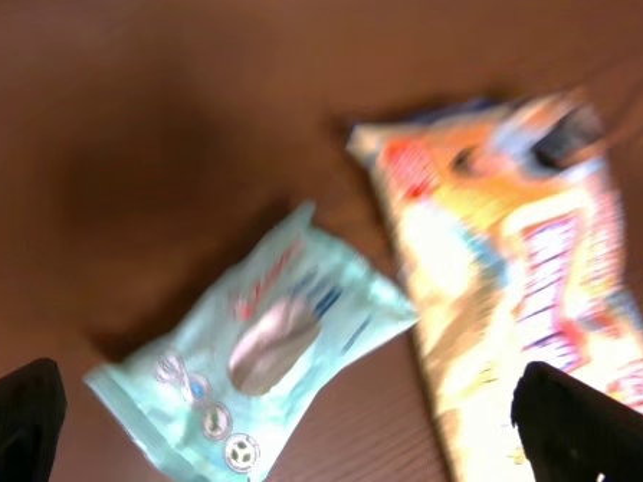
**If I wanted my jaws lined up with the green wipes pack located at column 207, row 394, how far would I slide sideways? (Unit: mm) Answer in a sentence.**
Laterally, the green wipes pack located at column 207, row 394 lies away from the gripper tips by 29 mm to the left.

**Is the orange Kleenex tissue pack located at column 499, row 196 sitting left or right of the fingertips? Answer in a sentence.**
The side of the gripper that the orange Kleenex tissue pack located at column 499, row 196 is on is the right.

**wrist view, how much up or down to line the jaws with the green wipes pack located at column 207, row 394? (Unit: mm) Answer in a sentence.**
The up/down offset of the green wipes pack located at column 207, row 394 from the tool axis, in the gripper frame, is 61 mm down.

